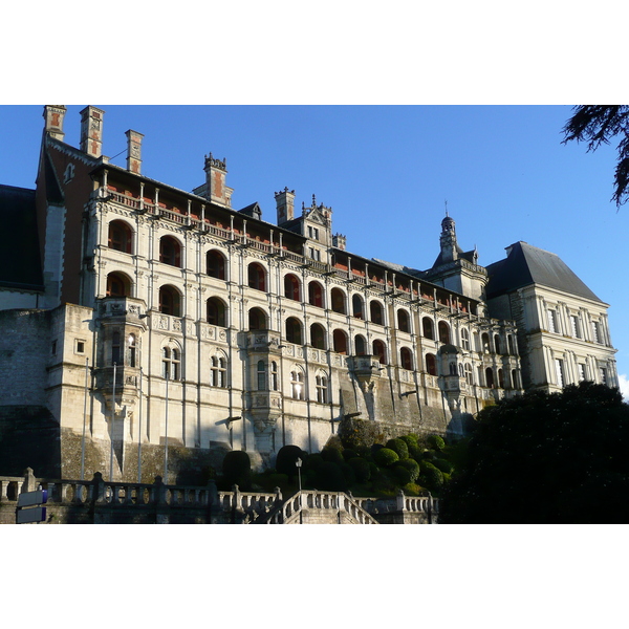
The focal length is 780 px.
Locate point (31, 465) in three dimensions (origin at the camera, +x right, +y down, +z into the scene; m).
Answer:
(-12.48, 6.69, 34.25)

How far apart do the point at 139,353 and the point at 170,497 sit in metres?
15.6

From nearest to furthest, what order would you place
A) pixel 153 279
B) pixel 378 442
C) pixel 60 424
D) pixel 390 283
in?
pixel 60 424
pixel 153 279
pixel 378 442
pixel 390 283

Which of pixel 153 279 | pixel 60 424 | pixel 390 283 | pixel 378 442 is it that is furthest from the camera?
pixel 390 283

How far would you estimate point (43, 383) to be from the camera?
36875 millimetres

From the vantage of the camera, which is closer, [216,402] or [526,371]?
[216,402]

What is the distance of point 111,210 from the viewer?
40750 mm

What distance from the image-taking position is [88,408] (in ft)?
119

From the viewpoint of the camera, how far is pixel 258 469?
42.2m

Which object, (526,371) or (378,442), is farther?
(526,371)

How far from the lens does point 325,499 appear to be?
27938 millimetres

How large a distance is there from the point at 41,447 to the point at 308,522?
14.8m

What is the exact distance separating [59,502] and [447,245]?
5724cm

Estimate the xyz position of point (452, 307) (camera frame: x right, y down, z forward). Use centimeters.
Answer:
(1135, -56, 6388)

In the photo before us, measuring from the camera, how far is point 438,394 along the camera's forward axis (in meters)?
58.6

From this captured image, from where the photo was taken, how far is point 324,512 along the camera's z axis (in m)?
27.2

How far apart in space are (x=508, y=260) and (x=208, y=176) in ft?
117

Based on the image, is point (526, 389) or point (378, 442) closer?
point (378, 442)

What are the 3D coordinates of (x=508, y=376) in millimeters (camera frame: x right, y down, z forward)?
(16783, 5383, 66938)

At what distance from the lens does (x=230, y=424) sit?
1668 inches

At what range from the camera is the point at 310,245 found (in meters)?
53.4

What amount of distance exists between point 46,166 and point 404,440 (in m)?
27.9

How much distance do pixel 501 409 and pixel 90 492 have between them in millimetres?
14797
